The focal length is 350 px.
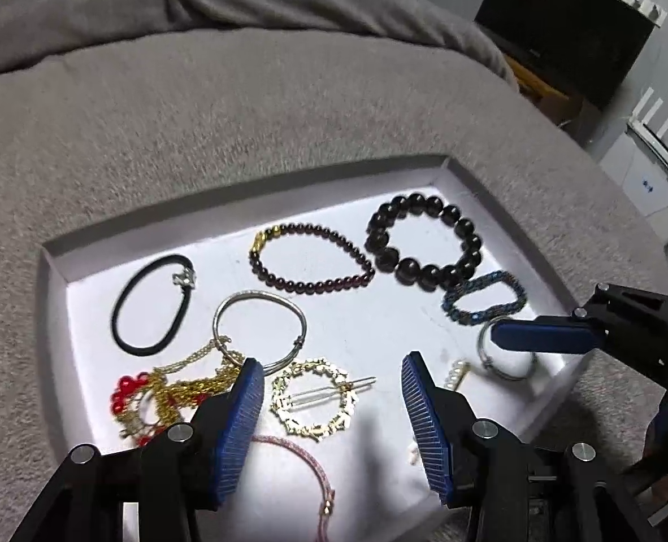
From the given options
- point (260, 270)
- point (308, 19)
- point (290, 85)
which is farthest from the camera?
point (308, 19)

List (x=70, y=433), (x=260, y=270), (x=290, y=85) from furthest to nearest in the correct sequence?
(x=290, y=85) → (x=260, y=270) → (x=70, y=433)

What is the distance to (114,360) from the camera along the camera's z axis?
0.143 metres

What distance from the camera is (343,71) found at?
39.8 cm

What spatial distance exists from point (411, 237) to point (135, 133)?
0.789ft

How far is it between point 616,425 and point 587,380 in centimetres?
4.9

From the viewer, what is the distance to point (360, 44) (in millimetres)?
491

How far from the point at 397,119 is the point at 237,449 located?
13.76 inches

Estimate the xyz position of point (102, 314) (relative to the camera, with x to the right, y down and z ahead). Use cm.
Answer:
(-12.3, 2.2, 15.5)

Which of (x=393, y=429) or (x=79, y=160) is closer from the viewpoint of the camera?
(x=393, y=429)

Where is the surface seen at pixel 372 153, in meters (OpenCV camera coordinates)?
(0.033, -0.103, 0.293)

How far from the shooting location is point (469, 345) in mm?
199

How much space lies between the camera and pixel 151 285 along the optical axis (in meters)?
0.172

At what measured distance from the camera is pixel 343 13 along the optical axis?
1.598 ft

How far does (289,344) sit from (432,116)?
32.9 cm

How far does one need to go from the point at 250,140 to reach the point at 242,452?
241 mm

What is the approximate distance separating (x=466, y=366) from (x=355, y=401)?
0.236 feet

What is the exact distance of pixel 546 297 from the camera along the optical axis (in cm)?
22.1

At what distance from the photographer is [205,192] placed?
0.177 meters

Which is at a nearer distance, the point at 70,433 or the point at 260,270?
the point at 70,433

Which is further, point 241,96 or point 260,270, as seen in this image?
point 241,96

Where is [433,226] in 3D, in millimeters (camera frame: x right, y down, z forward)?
(74, -33, 252)

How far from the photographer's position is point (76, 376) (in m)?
0.131
